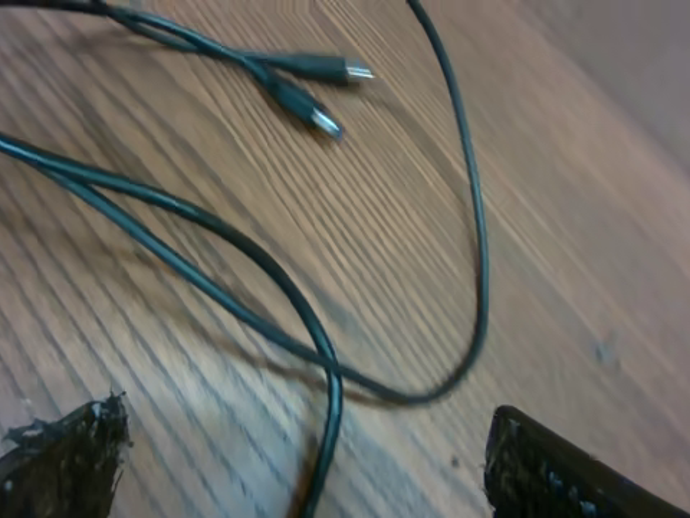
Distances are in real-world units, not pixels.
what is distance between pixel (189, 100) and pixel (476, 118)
around 6.0 in
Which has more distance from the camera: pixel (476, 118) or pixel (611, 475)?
pixel (476, 118)
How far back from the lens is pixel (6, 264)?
around 5.6 in
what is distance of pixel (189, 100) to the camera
around 7.8 in
